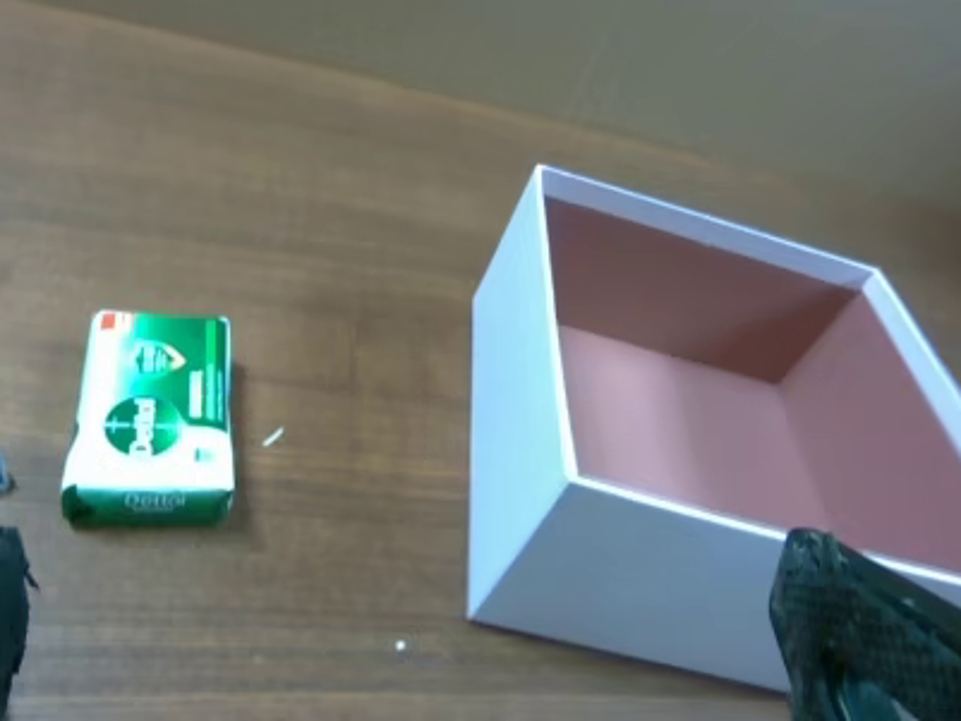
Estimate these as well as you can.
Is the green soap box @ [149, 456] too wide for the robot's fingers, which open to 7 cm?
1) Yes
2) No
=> 2) No
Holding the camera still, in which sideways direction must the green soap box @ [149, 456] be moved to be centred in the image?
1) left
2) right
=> 2) right
